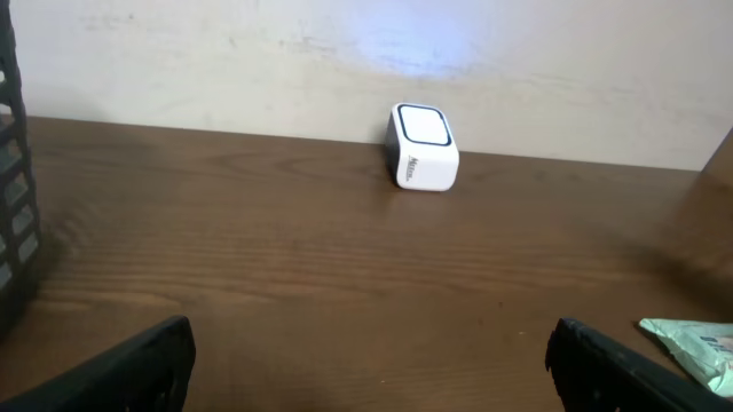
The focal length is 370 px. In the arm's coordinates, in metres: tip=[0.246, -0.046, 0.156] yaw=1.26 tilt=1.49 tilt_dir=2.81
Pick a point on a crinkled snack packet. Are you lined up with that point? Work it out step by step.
Crinkled snack packet: pixel (699, 341)
Spot straight below the gripper: below the picture
Offset right in the picture ≈ 0.328 m
Offset up in the picture ≈ 0.156 m
Picture right, in the arm's axes = (cos(yaw), sin(yaw)) = (cos(1.26), sin(1.26)) = (0.306, 0.952)
Picture up, in the arm's axes = (-sin(yaw), cos(yaw)) = (-0.952, 0.306)
Move = offset right × picture right + offset up × picture up = 0.328 × (0.306, 0.952) + 0.156 × (-0.952, 0.306) = (-0.048, 0.360) m
New position = tip + move = (0.246, -0.046) + (-0.048, 0.360) = (0.198, 0.314) m
Distance to move = √((-0.048)² + 0.360²) = 0.363 m
Lined up (within 0.02 m)? 0.363 ≥ 0.02, so no
